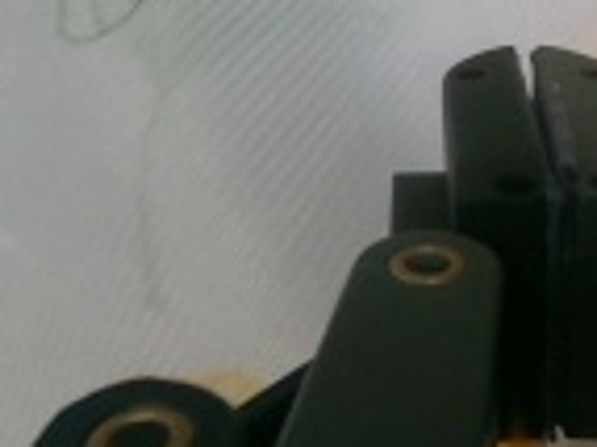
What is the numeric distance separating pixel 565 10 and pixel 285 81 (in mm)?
38

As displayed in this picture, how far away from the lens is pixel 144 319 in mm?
113

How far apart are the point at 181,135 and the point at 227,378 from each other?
0.032 m

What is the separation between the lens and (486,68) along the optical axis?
0.096 meters

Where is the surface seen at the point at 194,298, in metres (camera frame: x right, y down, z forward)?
(-0.012, 0.009, 0.113)

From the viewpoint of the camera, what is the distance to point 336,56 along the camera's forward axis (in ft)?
0.391

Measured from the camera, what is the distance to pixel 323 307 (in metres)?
0.110

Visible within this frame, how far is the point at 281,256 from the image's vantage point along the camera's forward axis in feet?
0.369

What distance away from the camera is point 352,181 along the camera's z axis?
11.4 cm

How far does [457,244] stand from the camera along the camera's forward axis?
7.3cm

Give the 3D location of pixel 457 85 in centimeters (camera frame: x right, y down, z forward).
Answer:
(1.7, -1.5, 9.4)

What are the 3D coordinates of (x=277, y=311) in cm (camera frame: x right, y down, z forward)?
(-0.2, 1.0, 11.1)

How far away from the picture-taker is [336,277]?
0.362ft

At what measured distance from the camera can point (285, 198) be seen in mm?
115

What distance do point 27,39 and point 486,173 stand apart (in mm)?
75
